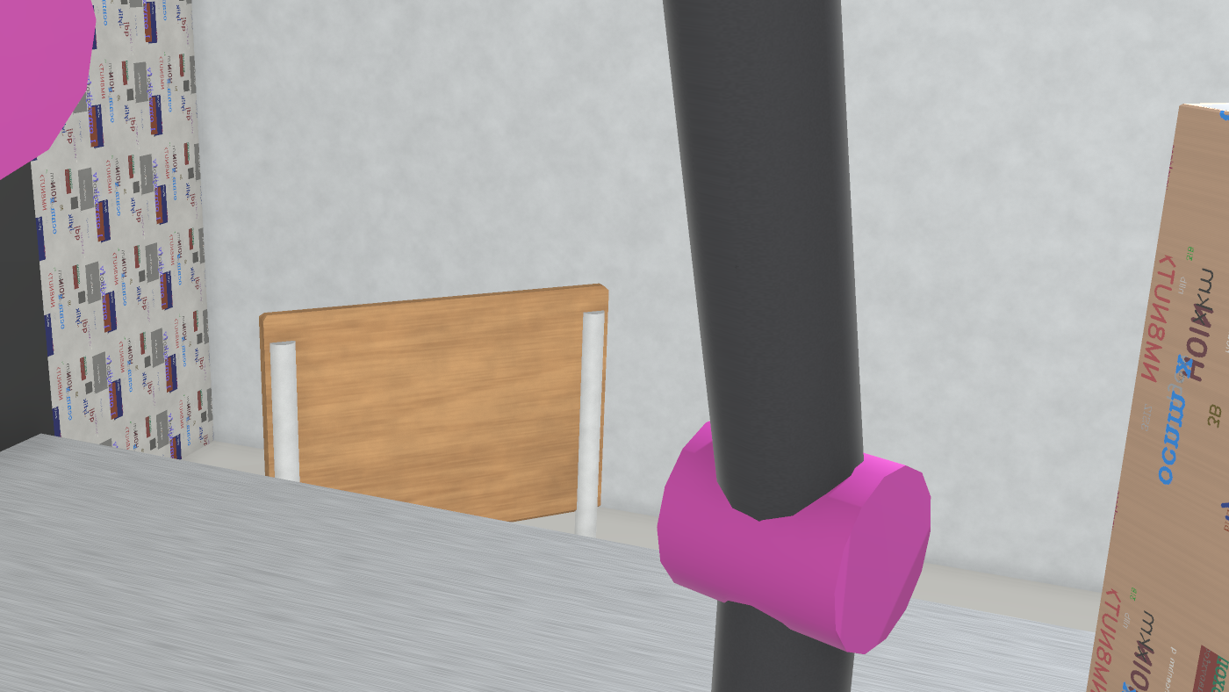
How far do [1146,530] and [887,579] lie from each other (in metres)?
0.14

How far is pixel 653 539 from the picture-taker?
2.97 metres

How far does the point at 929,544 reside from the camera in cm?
290.0

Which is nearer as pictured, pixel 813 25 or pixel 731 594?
pixel 813 25

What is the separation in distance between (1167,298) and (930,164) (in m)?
2.27

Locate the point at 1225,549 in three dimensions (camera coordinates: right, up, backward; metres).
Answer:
(0.211, -0.070, -0.472)

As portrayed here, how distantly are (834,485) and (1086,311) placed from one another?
2417 millimetres

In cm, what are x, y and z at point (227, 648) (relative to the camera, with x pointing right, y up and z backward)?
(-18.2, -14.2, -64.3)

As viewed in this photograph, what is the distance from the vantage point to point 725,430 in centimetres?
40.9

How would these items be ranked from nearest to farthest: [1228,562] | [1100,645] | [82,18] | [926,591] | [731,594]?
1. [82,18]
2. [731,594]
3. [1228,562]
4. [1100,645]
5. [926,591]

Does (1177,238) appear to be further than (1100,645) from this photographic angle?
No

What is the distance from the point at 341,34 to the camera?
301.4cm

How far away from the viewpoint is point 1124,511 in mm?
515

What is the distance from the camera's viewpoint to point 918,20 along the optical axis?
8.602ft

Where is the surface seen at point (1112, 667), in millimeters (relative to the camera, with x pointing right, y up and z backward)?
(192, -124, -527)

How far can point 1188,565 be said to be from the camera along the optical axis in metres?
0.49

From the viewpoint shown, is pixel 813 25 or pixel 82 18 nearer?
pixel 82 18

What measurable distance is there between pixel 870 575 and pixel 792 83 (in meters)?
0.16

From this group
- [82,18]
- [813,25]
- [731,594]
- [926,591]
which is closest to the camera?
[82,18]

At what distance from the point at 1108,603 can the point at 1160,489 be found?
0.184 ft

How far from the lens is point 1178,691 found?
49.7cm

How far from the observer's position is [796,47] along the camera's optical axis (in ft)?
1.13

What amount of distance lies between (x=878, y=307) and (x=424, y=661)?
226.0 cm
